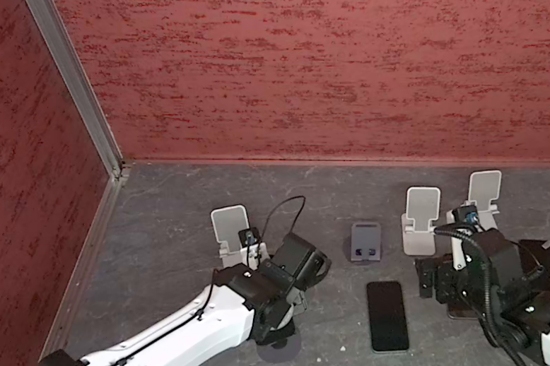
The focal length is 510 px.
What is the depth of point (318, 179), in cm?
120.8
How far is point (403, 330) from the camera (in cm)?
97.1
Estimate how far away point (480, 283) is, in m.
0.647
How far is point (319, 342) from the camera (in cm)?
94.8
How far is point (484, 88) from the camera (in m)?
1.099
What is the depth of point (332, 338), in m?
0.954
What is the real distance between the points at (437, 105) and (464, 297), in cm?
53.5
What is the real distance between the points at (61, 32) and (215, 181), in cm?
42.7
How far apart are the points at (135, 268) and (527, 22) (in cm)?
91.1
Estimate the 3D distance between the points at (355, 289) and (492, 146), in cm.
50.1
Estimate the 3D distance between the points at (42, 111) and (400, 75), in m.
0.702
